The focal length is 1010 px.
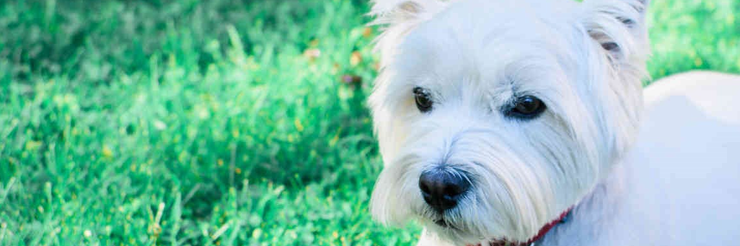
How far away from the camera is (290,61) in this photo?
5.18 metres

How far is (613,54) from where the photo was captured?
2.64 m

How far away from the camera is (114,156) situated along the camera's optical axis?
424 cm

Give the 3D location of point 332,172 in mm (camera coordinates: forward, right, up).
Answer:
(4241, -153, -208)

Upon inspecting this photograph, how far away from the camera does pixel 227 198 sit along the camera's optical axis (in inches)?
159

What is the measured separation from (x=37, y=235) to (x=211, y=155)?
2.64ft

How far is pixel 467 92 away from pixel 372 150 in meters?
1.95

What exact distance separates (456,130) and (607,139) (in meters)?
0.42

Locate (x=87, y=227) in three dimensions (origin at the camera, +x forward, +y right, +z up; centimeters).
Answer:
(372, -101, -37)

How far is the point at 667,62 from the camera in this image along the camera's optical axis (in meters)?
5.06

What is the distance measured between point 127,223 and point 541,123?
71.5 inches

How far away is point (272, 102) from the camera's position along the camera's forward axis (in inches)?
185

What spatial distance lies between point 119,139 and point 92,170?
0.27 m

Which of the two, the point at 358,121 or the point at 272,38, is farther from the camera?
the point at 272,38

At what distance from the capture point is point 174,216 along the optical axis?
384 cm

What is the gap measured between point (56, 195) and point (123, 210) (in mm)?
319

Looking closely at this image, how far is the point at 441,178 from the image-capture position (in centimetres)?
243

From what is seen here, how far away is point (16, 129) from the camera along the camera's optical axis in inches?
175

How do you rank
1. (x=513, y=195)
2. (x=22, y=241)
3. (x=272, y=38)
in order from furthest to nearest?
(x=272, y=38) → (x=22, y=241) → (x=513, y=195)

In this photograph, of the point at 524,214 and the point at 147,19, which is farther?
the point at 147,19

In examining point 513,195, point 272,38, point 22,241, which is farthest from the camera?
point 272,38

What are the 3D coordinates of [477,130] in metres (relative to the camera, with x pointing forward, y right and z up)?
(2.51, 0.27, -0.02)

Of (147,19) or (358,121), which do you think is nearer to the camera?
(358,121)
